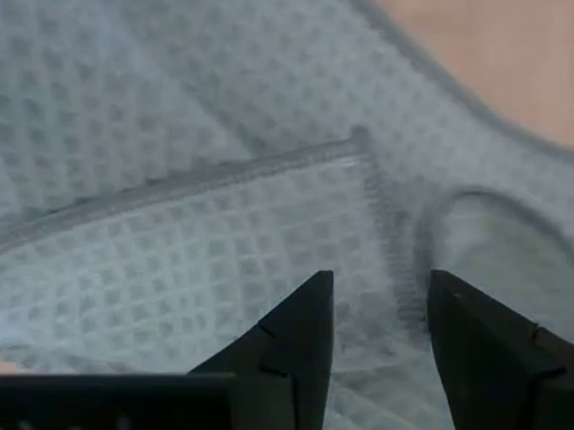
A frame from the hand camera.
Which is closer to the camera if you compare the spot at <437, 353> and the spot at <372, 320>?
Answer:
spot at <437, 353>
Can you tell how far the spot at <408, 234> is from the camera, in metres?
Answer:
0.150
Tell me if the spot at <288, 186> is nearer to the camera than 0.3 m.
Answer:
yes
